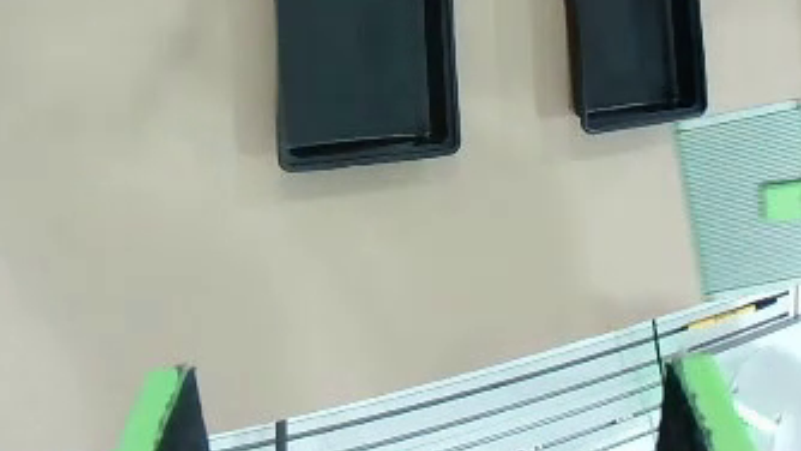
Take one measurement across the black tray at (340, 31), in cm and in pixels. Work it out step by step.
Real span: about 12.7 cm
Opposite edges: (280, 34), (452, 28)
Apparent span = sqrt((452 - 280)^2 + (34 - 28)^2) = 172 px
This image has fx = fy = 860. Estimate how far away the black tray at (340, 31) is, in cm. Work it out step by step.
Depth = focal length * real span / apparent span = 860 * 12.7 / 172 = 63.5 cm
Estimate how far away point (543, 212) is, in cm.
71.2
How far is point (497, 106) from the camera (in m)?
0.69
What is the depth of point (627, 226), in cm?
75.1
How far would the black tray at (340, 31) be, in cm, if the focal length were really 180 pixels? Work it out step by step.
Depth = focal length * real span / apparent span = 180 * 12.7 / 172 = 13.3 cm
